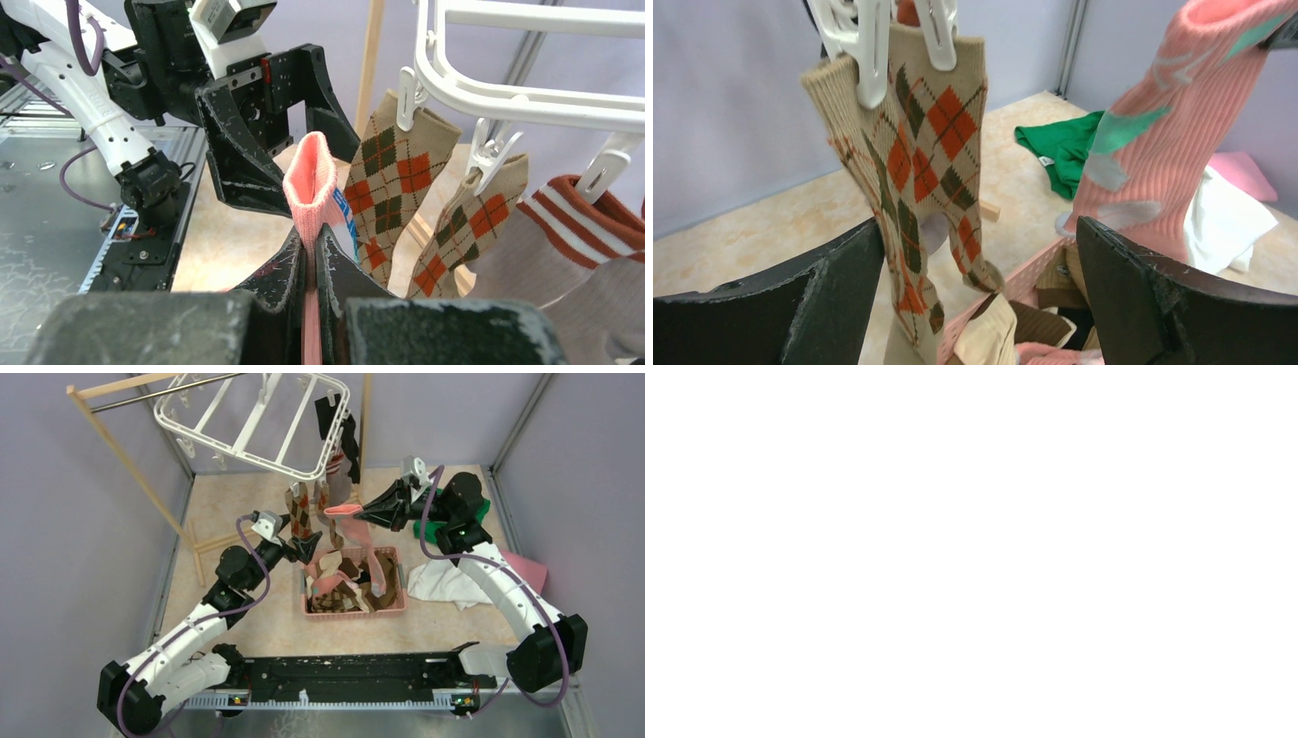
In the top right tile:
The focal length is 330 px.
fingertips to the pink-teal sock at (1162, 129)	9.5cm
